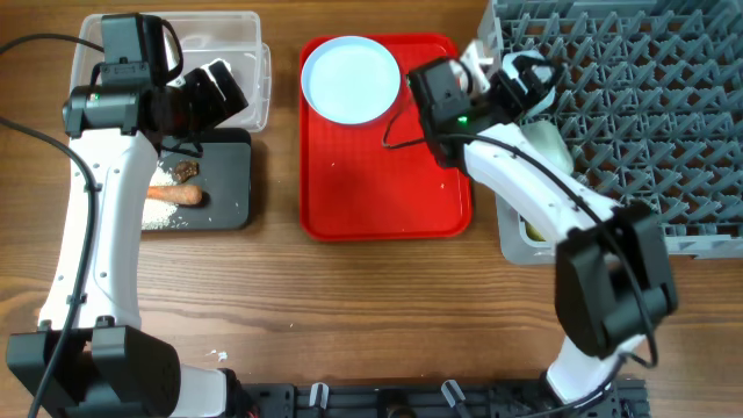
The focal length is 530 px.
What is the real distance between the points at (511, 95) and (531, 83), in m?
0.029
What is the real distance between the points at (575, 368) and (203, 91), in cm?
55.0
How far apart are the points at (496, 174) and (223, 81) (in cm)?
35.9
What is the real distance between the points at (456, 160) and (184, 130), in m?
0.330
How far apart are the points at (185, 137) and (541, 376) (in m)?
0.561
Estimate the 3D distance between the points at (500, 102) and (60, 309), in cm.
56.1
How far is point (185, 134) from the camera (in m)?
0.669
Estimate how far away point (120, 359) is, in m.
0.393
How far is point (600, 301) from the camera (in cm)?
46.3
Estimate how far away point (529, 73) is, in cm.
68.8
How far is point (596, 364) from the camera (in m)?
0.546
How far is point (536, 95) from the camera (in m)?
0.692
